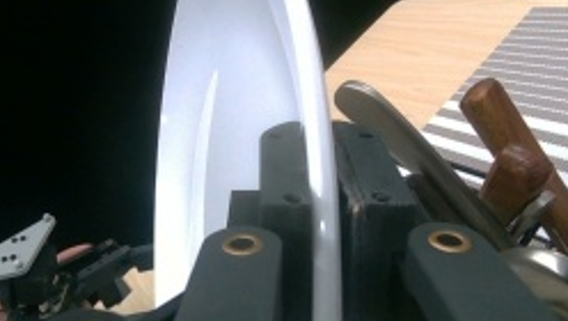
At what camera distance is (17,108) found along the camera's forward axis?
1135 mm

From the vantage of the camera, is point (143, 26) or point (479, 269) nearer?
point (479, 269)

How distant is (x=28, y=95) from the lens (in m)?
1.14

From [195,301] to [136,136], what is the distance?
1.30 metres

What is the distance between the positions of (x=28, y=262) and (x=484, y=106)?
0.34m

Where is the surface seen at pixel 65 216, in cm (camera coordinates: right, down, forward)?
(-55.3, 14.1, 125.0)

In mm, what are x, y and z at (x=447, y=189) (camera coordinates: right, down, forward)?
(56, 9, 172)

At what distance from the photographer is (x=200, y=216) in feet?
0.81

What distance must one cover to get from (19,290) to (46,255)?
3.3cm

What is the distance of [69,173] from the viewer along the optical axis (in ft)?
4.04

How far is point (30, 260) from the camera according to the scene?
372 millimetres

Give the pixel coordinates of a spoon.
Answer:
[392,136]

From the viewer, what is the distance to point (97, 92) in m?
1.22

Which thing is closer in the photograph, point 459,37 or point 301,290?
point 301,290

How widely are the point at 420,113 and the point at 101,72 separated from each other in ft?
3.08

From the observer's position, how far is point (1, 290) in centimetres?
37.1

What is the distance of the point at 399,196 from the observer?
81mm

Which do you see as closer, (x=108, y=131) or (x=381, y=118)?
(x=381, y=118)
